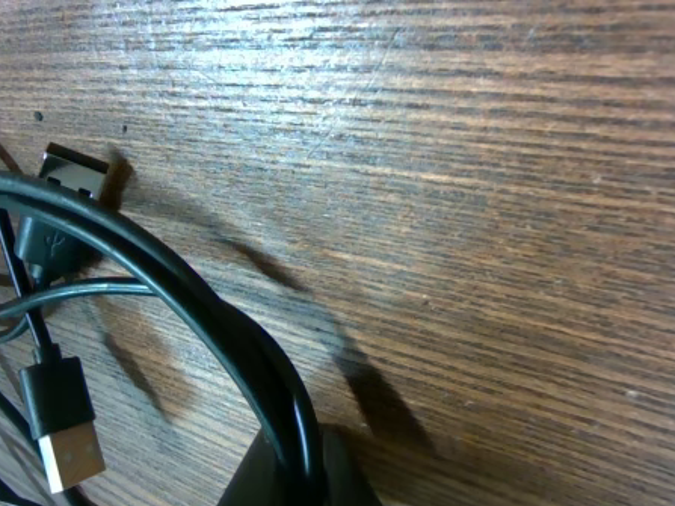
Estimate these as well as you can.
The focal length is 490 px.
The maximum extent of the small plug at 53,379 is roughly 3.0 centimetres.
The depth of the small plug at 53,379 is 11.5 centimetres.
